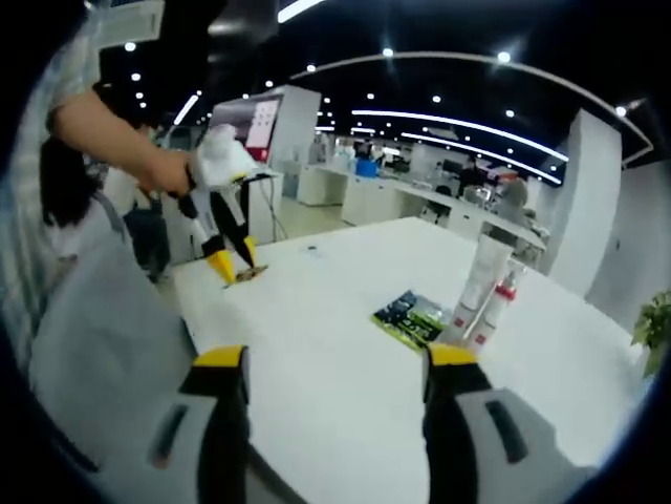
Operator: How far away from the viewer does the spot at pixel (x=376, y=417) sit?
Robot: The camera is 195 mm from the spot at pixel (x=376, y=417).
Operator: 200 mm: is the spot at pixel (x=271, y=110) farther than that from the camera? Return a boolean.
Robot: True
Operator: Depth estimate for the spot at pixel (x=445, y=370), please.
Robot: Its depth is about 79 mm.
